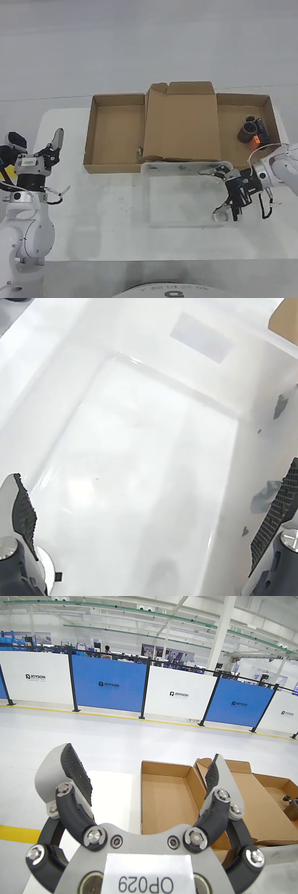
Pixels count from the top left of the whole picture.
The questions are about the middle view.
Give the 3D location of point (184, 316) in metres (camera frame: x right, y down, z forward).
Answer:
(0.031, -0.124, 0.258)

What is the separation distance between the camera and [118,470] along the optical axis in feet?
0.816

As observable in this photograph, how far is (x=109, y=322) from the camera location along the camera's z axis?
26.7cm

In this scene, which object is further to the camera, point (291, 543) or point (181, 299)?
point (181, 299)

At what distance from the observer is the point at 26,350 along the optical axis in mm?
276

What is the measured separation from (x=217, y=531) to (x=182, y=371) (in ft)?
0.605

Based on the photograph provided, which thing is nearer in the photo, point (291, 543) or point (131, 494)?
point (291, 543)

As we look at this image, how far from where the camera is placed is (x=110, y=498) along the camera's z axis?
23.6 centimetres

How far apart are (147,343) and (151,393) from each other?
0.056 meters

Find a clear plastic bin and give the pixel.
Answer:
(215, 306)

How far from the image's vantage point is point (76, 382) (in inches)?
9.82

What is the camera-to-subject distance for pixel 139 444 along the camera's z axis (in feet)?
0.873

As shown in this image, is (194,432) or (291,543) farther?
(194,432)

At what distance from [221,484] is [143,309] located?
193 mm

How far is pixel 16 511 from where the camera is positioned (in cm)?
9.9

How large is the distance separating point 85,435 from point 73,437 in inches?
0.46

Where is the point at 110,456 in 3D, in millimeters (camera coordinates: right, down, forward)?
(-41, 11, 252)

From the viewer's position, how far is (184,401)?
30.3cm
